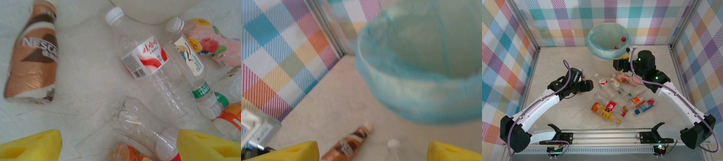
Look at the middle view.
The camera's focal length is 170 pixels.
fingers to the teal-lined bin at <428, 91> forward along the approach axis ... 8 centimetres
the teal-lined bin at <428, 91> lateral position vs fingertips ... right by 5 centimetres
